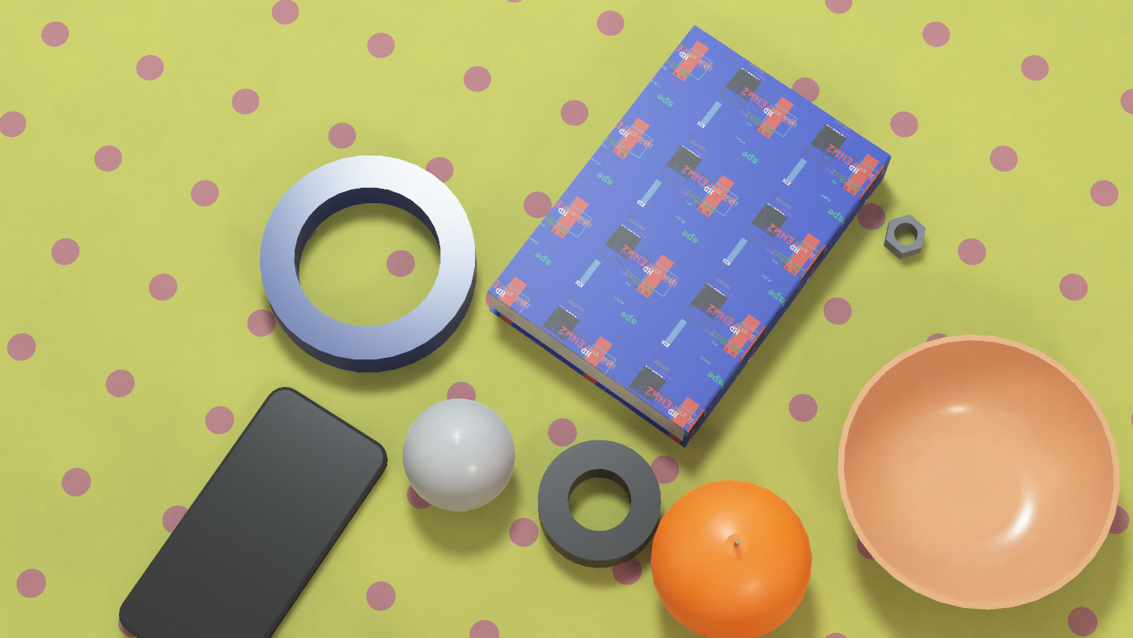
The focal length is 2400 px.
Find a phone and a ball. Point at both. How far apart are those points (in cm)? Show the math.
Phone: pixel (257, 525), depth: about 121.6 cm
Ball: pixel (458, 455), depth: about 117.8 cm
Difference in the image plane: about 11.0 cm
Depth difference = 121.6 - 117.8 = 3.8 cm
Distance = sqrt(difference in the image plane^2 + depth difference^2) = sqrt(11.0^2 + 3.8^2) = 11.6 cm
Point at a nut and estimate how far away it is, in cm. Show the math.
Location: (907, 225)
Opposite edges: (900, 258), (909, 215)
Size in pixels = sqrt((909 - 900)^2 + (258 - 215)^2) = 44 px
Physical size: about 2.4 cm
Depth = focal length * physical size / size in pixels = 2400 * 2.4 / 44 = 130.9 cm
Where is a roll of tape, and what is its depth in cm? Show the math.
Location: (340, 194)
Opposite edges: (335, 161), (403, 366)
Size in pixels = sqrt((403 - 335)^2 + (366 - 161)^2) = 216 px
Physical size: about 11.5 cm
Depth = focal length * physical size / size in pixels = 2400 * 11.5 / 216 = 127.8 cm
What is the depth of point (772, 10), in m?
1.309
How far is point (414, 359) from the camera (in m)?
1.244
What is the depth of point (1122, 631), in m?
1.209
